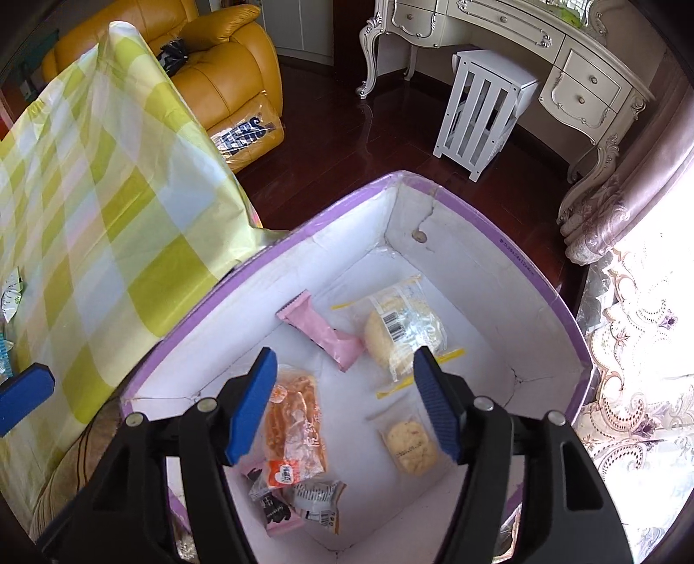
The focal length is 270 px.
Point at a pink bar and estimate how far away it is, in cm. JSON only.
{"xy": [323, 332], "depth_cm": 24.5}
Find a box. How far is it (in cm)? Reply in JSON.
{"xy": [208, 312], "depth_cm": 16.6}
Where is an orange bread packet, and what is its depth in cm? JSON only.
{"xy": [293, 427], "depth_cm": 19.1}
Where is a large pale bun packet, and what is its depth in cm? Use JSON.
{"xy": [401, 332], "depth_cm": 22.4}
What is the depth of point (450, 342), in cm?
26.6
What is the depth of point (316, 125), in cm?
108.7
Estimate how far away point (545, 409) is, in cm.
16.7
